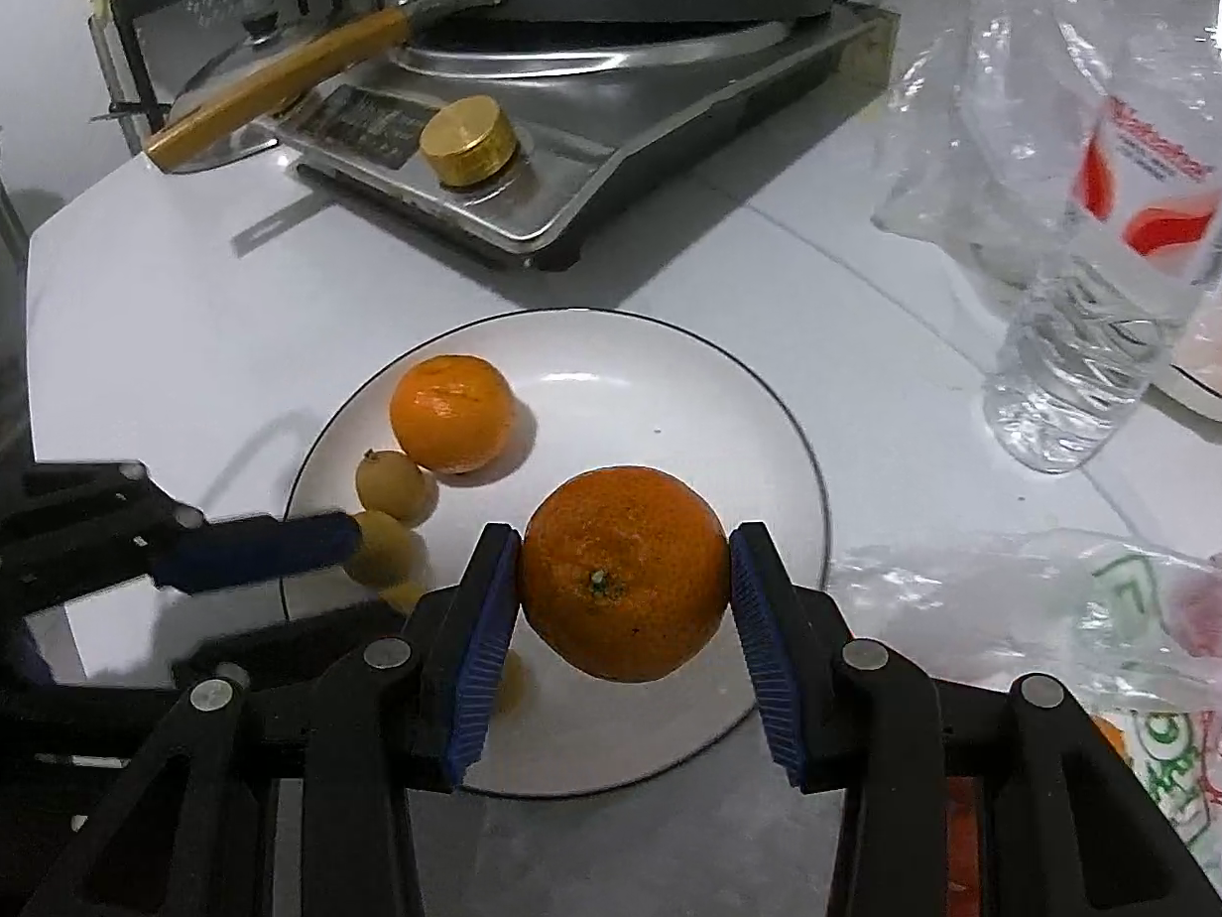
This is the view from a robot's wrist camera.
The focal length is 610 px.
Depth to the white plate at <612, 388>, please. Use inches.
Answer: I'd estimate 9.3 in.
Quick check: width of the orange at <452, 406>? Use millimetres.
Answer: Probably around 44 mm.
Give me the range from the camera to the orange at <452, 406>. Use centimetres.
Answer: It's about 19.5 cm away.
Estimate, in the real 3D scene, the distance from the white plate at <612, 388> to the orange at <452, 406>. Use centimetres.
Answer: Roughly 6.7 cm in a straight line.
